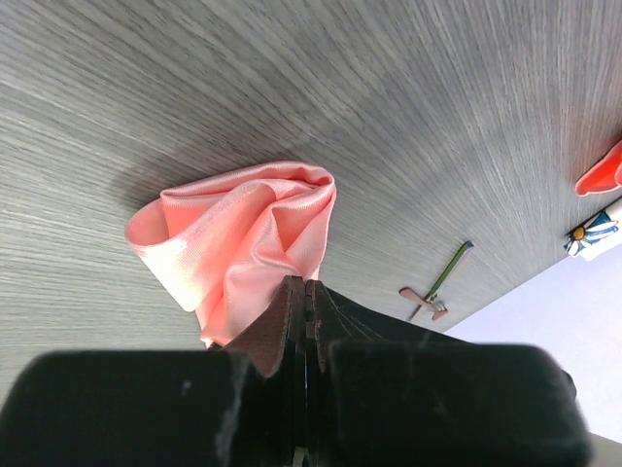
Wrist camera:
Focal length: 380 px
lateral offset of the glossy pale-pink satin napkin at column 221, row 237 from the gripper fingers? No need to be exact. -> left: 3 centimetres
